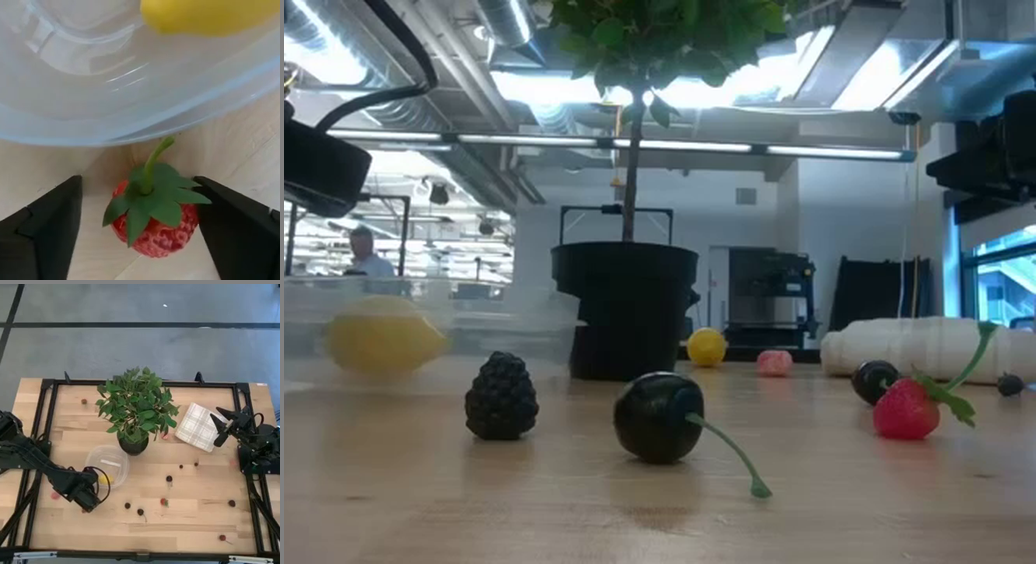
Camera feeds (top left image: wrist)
- the red strawberry at (156, 218) L-R distance from jaws: right 0.6 cm
